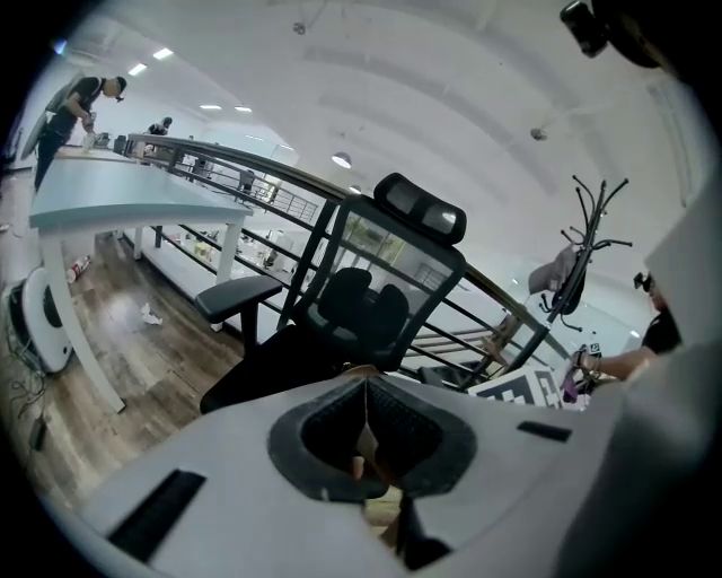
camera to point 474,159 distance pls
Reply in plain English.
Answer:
Somewhere near 2.56 meters.
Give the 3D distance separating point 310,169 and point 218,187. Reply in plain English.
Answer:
4.66 meters or so.
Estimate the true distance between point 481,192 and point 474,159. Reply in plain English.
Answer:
approx 0.88 meters
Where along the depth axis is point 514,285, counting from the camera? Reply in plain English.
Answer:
Somewhere near 3.40 meters.
